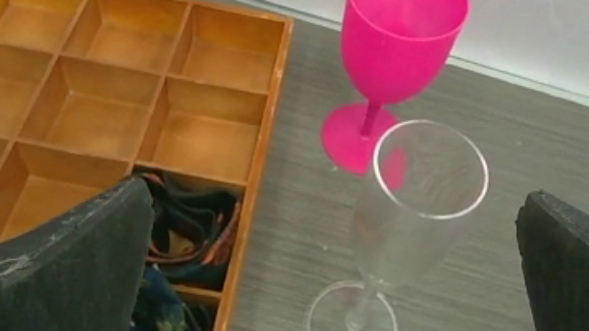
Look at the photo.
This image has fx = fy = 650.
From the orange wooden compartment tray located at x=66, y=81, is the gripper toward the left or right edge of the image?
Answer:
right
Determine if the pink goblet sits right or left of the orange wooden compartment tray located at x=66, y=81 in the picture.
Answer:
right
